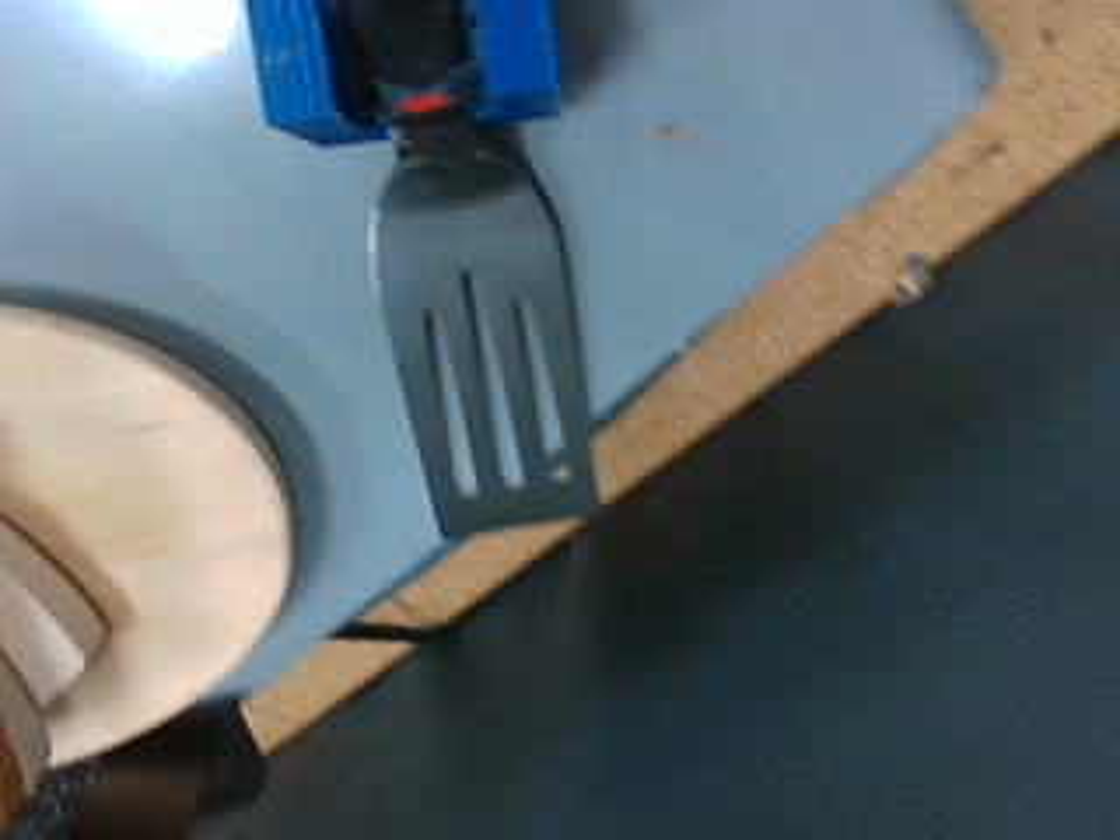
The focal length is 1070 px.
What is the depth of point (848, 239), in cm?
49.2
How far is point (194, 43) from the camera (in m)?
0.219
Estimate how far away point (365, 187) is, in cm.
23.3
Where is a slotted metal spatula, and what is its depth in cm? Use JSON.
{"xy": [474, 281], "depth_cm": 24.3}
